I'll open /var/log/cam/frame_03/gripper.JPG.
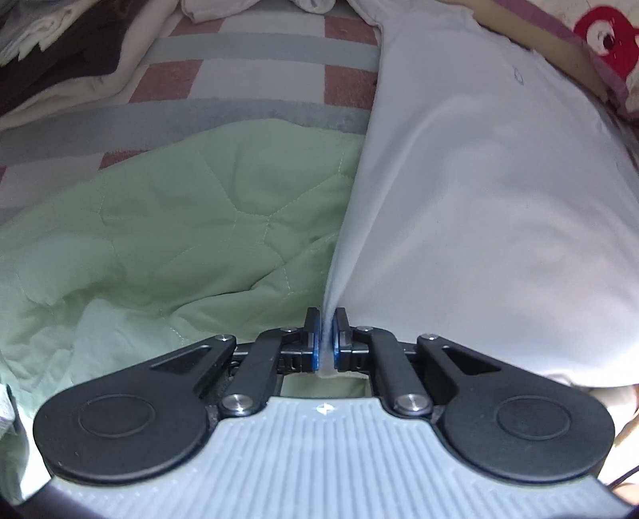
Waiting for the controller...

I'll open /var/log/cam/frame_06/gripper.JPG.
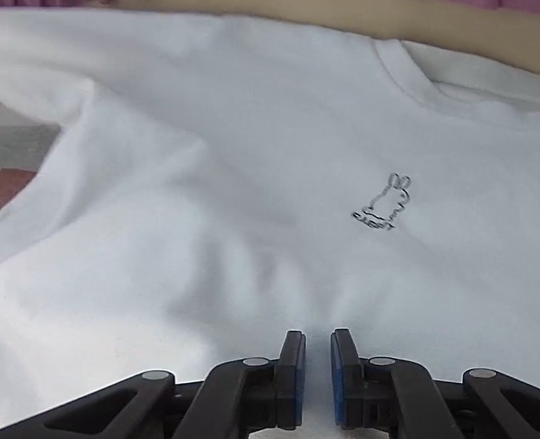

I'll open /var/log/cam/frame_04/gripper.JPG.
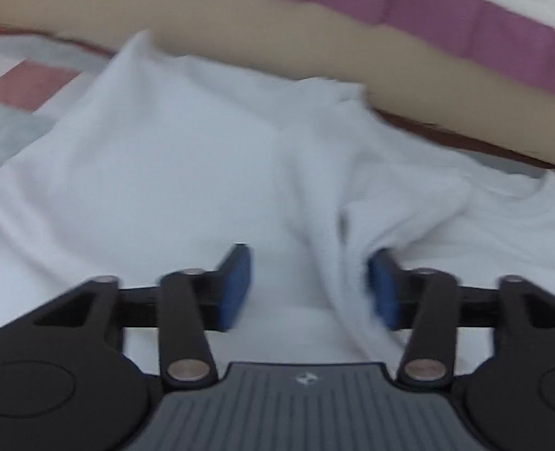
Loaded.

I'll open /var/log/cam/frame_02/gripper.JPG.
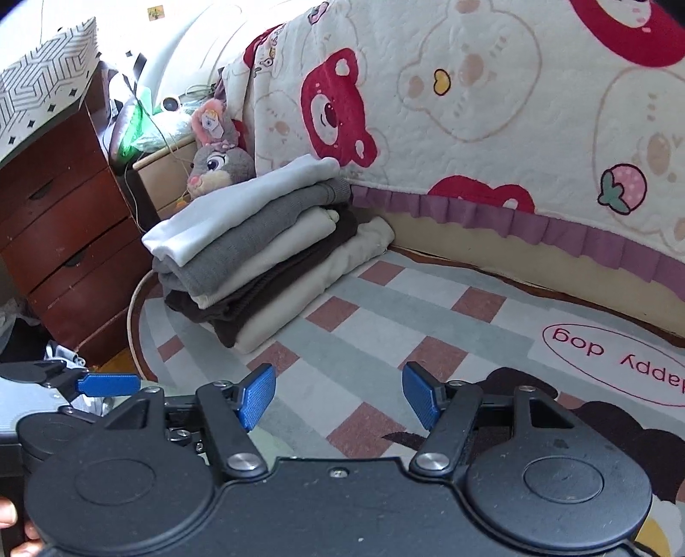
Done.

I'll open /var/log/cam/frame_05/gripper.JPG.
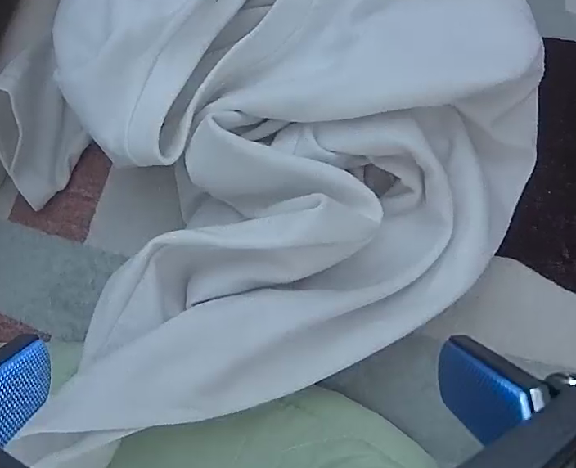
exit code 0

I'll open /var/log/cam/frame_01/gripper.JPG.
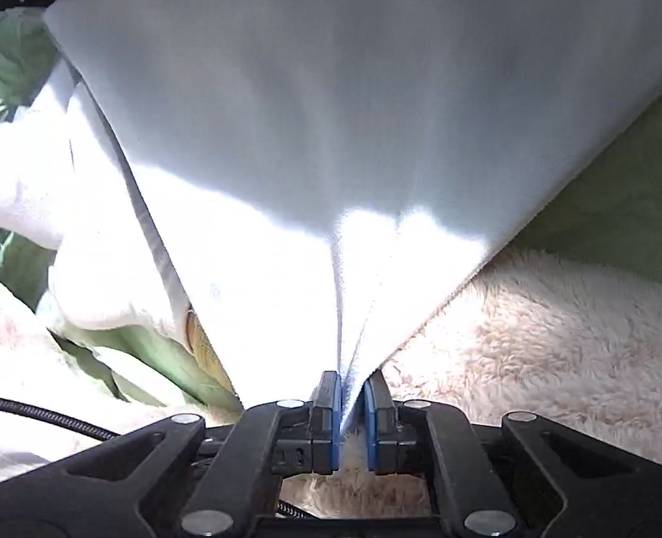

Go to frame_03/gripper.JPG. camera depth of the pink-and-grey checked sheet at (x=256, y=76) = 28.0 cm
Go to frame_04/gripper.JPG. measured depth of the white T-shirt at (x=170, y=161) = 21.1 cm
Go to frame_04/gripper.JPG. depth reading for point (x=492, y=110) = 29.0 cm
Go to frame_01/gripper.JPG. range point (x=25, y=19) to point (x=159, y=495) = 55.0 cm
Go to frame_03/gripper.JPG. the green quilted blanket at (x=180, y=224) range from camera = 19.5 cm
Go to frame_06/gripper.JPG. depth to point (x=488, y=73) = 31.0 cm
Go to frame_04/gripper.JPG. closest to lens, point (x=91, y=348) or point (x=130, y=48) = Point (x=91, y=348)
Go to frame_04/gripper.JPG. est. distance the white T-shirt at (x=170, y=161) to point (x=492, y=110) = 25.4 cm
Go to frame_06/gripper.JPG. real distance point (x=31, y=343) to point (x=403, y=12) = 33.4 cm
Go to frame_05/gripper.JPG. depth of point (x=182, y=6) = 31.1 cm
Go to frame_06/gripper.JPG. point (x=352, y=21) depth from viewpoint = 34.8 cm
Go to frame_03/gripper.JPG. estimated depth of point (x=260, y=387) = 6.7 cm
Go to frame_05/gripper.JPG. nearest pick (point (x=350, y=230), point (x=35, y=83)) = Point (x=350, y=230)
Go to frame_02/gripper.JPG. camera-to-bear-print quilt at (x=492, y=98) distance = 33.1 cm
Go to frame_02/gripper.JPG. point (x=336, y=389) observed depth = 41.4 cm
